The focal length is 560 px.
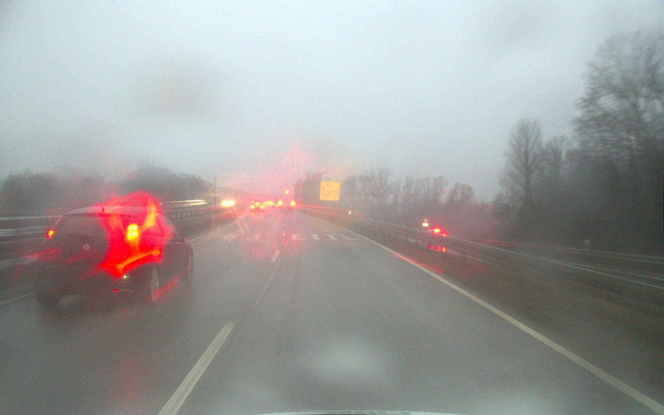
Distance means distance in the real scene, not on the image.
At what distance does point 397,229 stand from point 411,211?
120 inches

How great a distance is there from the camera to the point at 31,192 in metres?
6.62

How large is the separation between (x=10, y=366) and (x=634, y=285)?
22.9 ft

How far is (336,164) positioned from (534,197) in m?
23.6

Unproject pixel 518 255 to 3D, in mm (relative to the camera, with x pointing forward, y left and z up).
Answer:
(9905, -3213, -873)

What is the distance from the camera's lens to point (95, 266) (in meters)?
6.68

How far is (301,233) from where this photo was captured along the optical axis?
2727 inches

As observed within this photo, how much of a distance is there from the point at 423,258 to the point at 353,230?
54.0 metres

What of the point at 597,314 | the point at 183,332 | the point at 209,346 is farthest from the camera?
the point at 597,314

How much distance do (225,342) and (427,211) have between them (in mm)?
70214

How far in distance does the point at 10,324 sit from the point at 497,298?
702 cm

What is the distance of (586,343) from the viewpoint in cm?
621

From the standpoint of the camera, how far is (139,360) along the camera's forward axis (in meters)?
5.70

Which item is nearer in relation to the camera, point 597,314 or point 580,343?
point 580,343

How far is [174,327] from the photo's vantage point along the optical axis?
679 centimetres

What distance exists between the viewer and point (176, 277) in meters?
9.64

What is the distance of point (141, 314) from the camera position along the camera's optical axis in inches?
284

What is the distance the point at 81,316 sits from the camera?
6.57m

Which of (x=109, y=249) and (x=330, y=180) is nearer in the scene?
(x=109, y=249)

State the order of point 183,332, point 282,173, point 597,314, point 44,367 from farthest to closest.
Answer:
point 282,173
point 597,314
point 183,332
point 44,367

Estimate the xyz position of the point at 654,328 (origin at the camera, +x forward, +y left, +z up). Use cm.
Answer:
(708, -403, -151)

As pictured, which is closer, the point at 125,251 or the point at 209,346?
the point at 209,346

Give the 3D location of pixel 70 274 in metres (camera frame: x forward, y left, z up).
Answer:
(6.59, 3.16, -0.79)
